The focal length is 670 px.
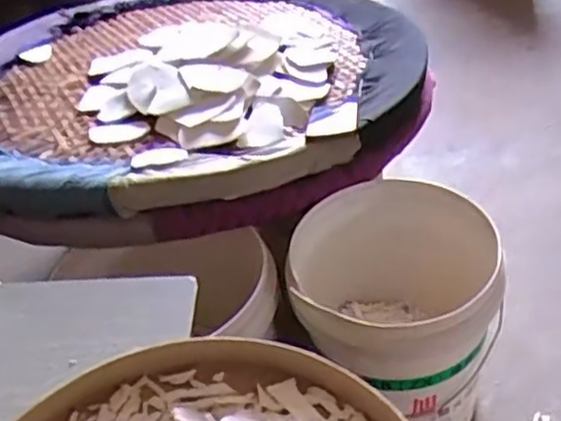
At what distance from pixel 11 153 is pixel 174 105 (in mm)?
253

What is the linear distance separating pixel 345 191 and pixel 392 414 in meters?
0.49

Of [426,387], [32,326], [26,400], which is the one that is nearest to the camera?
[26,400]

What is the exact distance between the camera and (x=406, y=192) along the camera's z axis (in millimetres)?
950

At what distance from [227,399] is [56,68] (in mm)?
1003

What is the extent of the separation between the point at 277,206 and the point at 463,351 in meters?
0.33

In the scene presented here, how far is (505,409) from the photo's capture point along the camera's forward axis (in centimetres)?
101.7

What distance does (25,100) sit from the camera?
1.24 m

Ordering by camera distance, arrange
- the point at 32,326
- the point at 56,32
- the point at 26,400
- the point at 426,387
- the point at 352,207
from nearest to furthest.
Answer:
the point at 26,400, the point at 32,326, the point at 426,387, the point at 352,207, the point at 56,32

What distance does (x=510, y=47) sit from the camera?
158.9 centimetres

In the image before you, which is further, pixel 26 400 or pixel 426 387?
pixel 426 387

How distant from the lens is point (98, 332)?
59.6cm

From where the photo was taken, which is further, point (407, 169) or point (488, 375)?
point (407, 169)

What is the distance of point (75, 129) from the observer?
43.99 inches

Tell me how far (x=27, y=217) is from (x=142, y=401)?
54.5 centimetres

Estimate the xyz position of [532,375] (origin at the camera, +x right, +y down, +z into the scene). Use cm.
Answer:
(41.1, 27.2, 105.0)

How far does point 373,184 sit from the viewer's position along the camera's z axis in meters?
0.95

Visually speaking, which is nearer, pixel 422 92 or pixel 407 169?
pixel 422 92

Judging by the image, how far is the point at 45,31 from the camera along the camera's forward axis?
1.47m

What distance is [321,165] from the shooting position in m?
0.96

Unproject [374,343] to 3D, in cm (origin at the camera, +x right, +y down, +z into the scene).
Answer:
(11.2, 15.9, 78.9)

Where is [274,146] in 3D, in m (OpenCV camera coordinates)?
(-0.007, -0.091, 0.962)

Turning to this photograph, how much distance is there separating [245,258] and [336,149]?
8.02 inches
